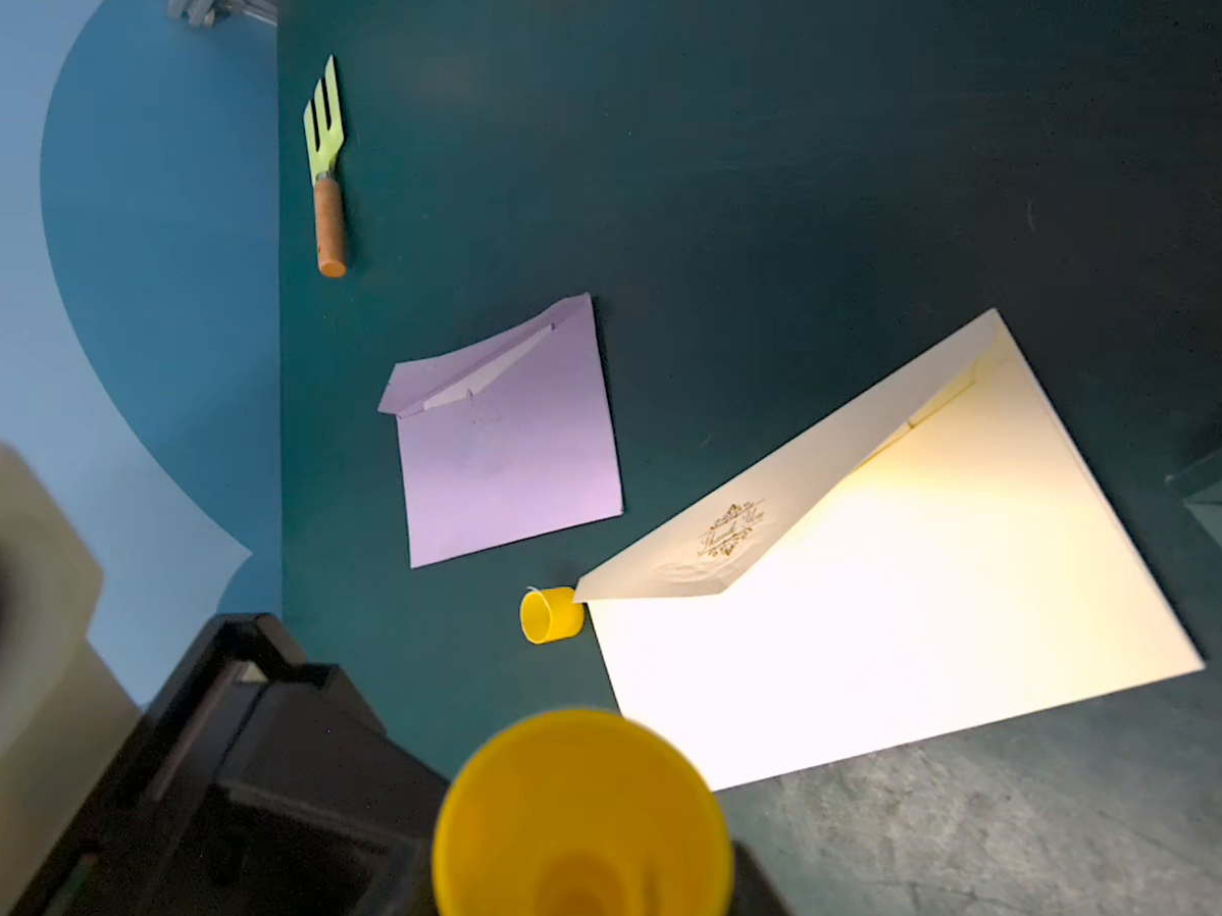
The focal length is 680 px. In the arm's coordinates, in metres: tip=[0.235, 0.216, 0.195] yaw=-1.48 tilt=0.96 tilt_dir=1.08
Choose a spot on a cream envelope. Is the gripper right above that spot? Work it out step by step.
Cream envelope: at (949, 596)
Where the gripper would land: (1028, 679)
Offset right in the image ≈ -0.022 m
Offset up in the image ≈ 0.022 m
Image right, in the arm's axes = (cos(yaw), sin(yaw)) = (cos(-1.48), sin(-1.48)) = (0.091, -0.996)
Image up, in the arm's axes = (-sin(yaw), cos(yaw)) = (0.996, 0.091)
Move = offset right × image right + offset up × image up = -0.022 × (0.091, -0.996) + 0.022 × (0.996, 0.091) = (0.020, 0.024) m
New position = tip + move = (0.235, 0.216) + (0.020, 0.024) = (0.255, 0.240) m
Length of the move = √(0.020² + 0.024²) = 0.031 m
Lined up (within 0.02 m)? 0.031 ≥ 0.02, so no
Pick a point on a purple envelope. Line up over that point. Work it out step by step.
Purple envelope: at (500, 413)
Where the gripper would land: (1028, 679)
Offset right in the image ≈ -0.273 m
Offset up in the image ≈ 0.101 m
Image right, in the arm's axes = (cos(yaw), sin(yaw)) = (cos(-1.48), sin(-1.48)) = (0.091, -0.996)
Image up, in the arm's axes = (-sin(yaw), cos(yaw)) = (0.996, 0.091)
Move = offset right × image right + offset up × image up = -0.273 × (0.091, -0.996) + 0.101 × (0.996, 0.091) = (0.076, 0.281) m
New position = tip + move = (0.235, 0.216) + (0.076, 0.281) = (0.311, 0.497) m
Length of the move = √(0.076² + 0.281²) = 0.291 m
Already lined up (within 0.02 m)? 0.291 ≥ 0.02, so no
